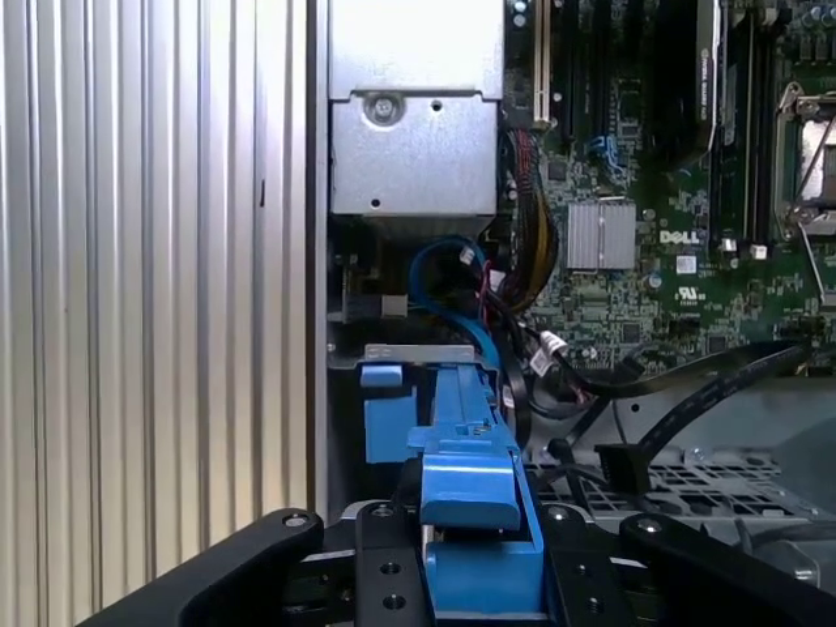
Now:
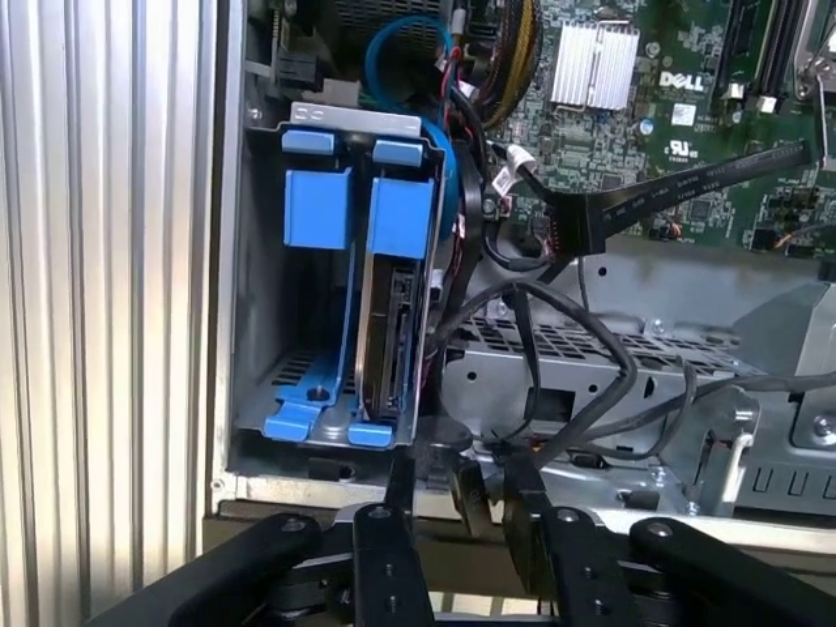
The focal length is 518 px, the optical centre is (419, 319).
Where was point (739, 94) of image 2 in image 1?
[733, 247]
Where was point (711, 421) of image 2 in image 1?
hidden
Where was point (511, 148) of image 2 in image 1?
[544, 334]
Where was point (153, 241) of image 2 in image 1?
[218, 421]
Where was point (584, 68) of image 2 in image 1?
[592, 238]
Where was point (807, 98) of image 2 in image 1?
[794, 239]
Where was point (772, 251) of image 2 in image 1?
[793, 376]
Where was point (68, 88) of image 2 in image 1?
[143, 297]
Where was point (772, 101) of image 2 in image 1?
[763, 249]
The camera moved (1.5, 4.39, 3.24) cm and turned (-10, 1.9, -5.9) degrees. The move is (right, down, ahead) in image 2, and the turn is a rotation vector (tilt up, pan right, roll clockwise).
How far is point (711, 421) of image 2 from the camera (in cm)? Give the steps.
Match in image 1: hidden, so can't triangulate
Estimated depth ≈ 22.0 cm
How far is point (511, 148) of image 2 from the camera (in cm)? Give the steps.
Match in image 1: (544, 334)
Lens distortion: small
With the camera's turn undone = (544, 334) rotated by (10, -1.9, 5.9) degrees = (529, 255)
Parallax in y = 255 − 148 = 107 px
Pixels from centre = 255 − 319 = -64 px
Depth = (focal length × move down − pixels from centre × move ahead) ÷ parallax = (518 × 4.39 − (-64) × 3.24) ÷ 107 = (2274.02 − (-207.36)) ÷ 107 = 2481.38 ÷ 107 = 23.2 cm
